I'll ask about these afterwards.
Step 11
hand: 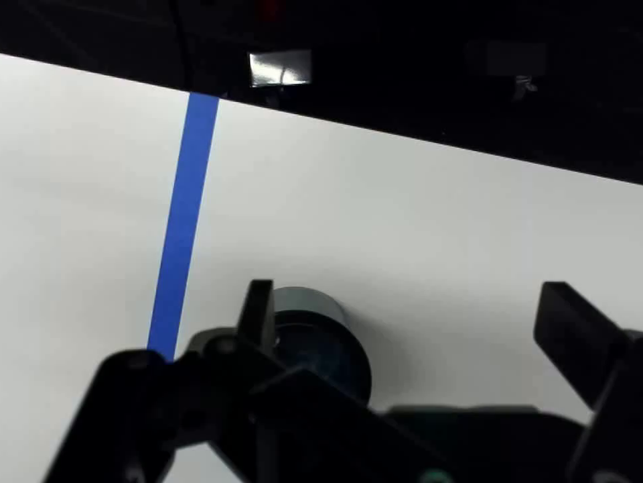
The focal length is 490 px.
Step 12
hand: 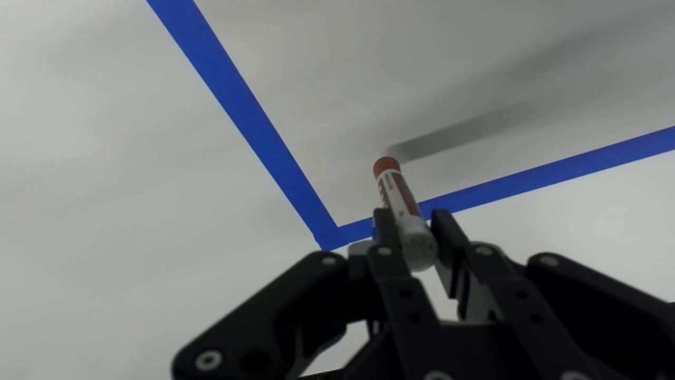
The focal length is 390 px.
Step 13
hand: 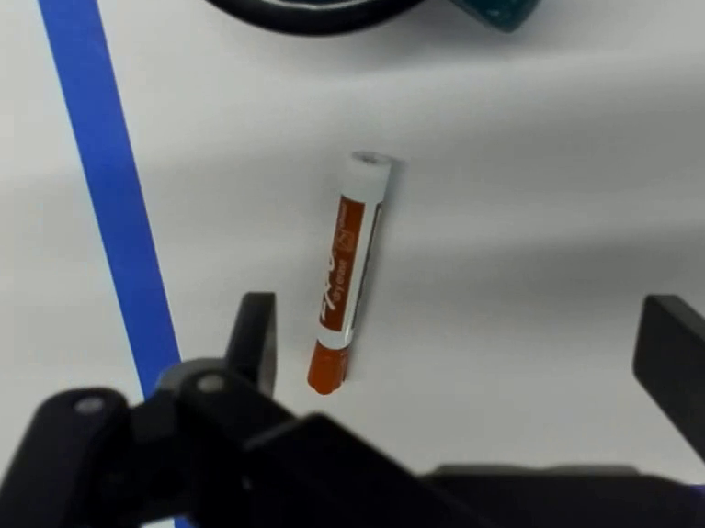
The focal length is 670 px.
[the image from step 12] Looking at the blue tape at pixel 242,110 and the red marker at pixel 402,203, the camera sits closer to the red marker.
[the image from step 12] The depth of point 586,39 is 22.8cm.
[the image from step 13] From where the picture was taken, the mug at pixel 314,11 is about 17.9cm away.
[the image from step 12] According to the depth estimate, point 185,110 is 26.2cm from the camera.
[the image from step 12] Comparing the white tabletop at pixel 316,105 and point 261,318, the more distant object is the white tabletop at pixel 316,105.
